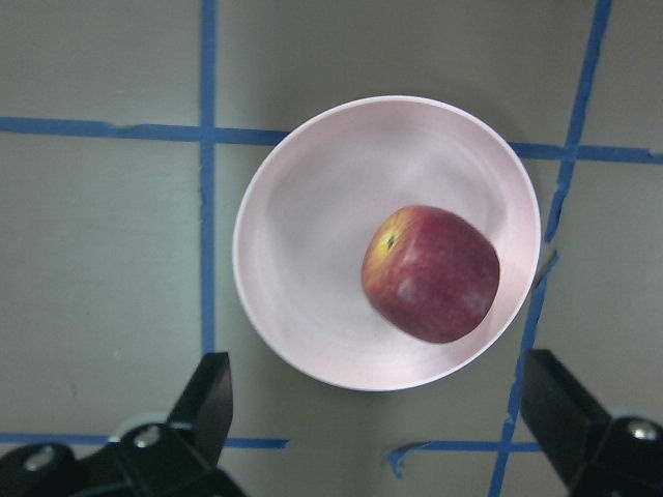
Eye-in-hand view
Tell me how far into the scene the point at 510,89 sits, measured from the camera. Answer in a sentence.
In this image, the depth of the point at 510,89 is roughly 30.9 centimetres.

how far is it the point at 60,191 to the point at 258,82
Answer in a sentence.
The point at 60,191 and the point at 258,82 are 15.0 centimetres apart.

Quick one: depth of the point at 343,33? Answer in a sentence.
The camera is separated from the point at 343,33 by 29.5 centimetres.

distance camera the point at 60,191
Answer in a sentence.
Relative to the camera, the point at 60,191 sits at a depth of 31.9 centimetres.

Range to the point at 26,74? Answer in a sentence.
The estimated depth of the point at 26,74 from the camera is 29.6 centimetres.

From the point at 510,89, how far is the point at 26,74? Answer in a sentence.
distance from the point at 510,89 to the point at 26,74 is roughly 30.1 centimetres

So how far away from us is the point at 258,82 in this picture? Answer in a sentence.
The estimated depth of the point at 258,82 from the camera is 30.2 centimetres.

